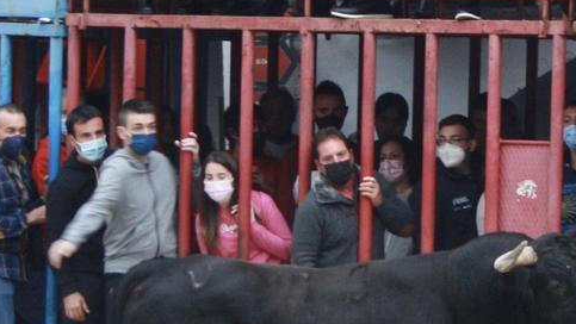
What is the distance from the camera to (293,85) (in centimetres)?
1767

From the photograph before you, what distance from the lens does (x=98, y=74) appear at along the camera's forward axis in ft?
48.7

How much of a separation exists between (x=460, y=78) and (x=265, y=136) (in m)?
3.05

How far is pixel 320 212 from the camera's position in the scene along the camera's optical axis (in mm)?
12238

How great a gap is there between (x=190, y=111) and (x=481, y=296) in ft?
11.4

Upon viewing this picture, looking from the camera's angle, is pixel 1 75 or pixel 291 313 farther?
pixel 1 75

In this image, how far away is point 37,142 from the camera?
1469 cm

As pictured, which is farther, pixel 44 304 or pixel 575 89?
pixel 575 89

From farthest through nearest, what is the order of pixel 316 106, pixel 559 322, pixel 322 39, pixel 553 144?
1. pixel 322 39
2. pixel 316 106
3. pixel 553 144
4. pixel 559 322

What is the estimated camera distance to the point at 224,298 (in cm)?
1049

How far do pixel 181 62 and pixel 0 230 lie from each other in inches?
66.3

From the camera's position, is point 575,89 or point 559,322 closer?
point 559,322

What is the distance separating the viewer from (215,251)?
12.7 meters

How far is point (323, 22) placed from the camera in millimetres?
12583

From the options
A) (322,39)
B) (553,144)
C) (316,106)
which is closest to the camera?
(553,144)

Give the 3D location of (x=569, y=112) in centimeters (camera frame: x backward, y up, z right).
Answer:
(-1226, 28, 162)

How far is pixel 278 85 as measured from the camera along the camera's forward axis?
15600 millimetres

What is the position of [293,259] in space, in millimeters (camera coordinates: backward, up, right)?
(-12272, -555, 34)

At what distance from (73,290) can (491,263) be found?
3.65 m

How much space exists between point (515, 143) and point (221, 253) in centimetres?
191

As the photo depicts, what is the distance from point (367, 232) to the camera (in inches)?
486

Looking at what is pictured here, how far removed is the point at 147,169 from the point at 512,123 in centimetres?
237

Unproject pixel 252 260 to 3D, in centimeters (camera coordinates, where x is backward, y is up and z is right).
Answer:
(-1285, -59, -21)
